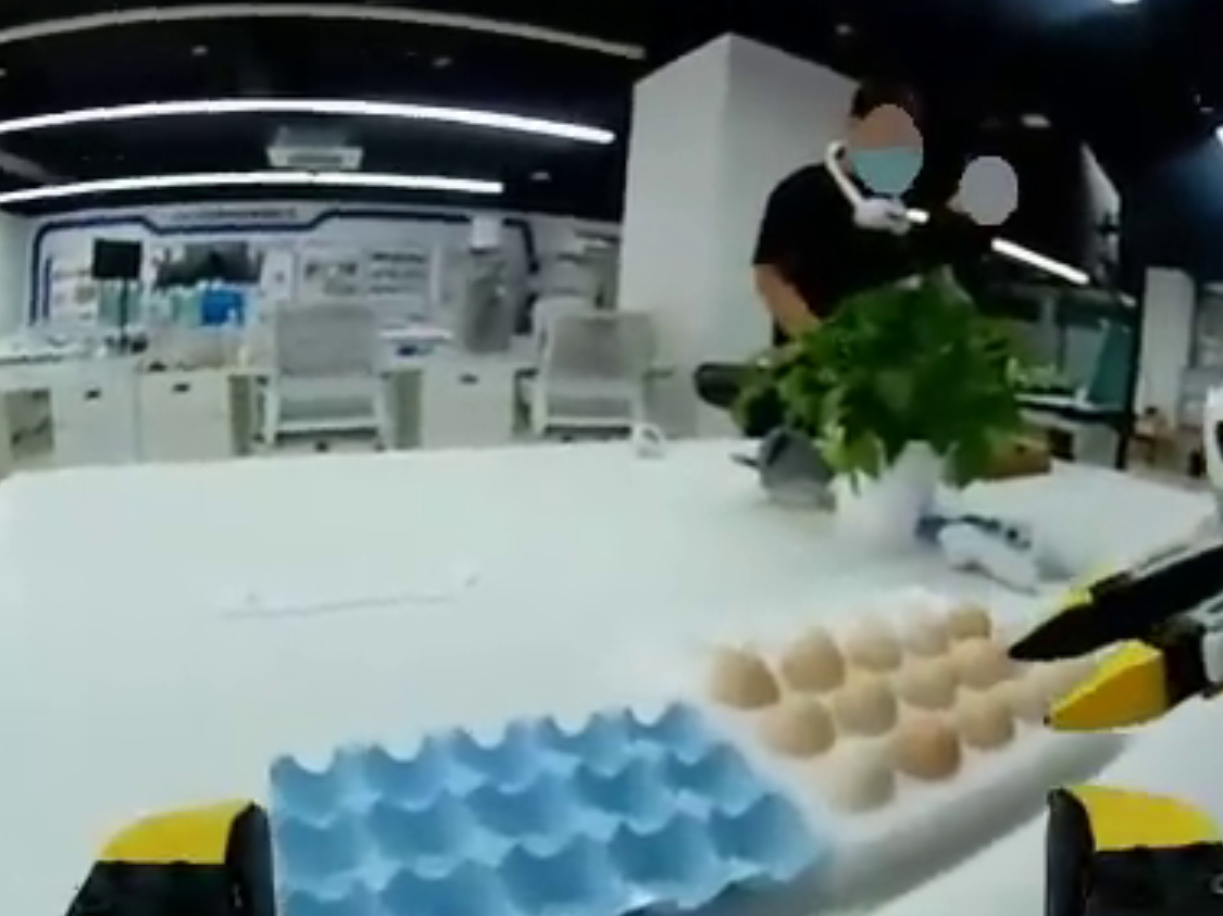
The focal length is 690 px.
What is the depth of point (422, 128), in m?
5.45
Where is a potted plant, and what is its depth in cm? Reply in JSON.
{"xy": [898, 389], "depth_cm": 73.8}
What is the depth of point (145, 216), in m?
4.86
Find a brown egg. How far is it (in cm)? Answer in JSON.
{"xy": [927, 748], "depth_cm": 33.2}
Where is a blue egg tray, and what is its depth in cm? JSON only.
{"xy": [454, 849], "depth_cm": 26.6}
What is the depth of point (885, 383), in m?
0.74
